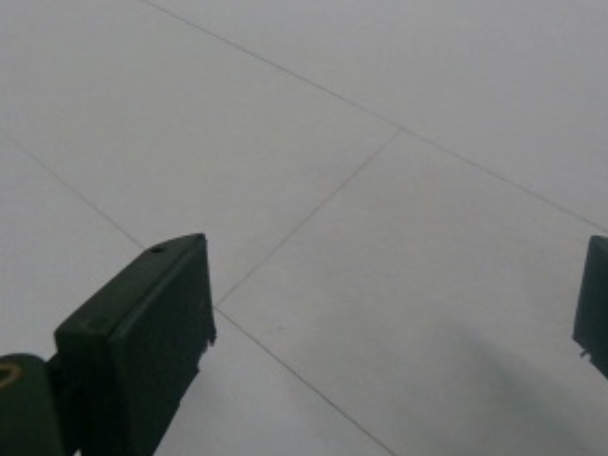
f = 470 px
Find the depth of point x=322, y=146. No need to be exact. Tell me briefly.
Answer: 169 millimetres.
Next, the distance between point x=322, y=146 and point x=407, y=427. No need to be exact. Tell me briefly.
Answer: Roughly 99 millimetres.
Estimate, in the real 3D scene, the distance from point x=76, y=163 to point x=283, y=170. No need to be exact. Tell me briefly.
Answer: My estimate is 75 millimetres.
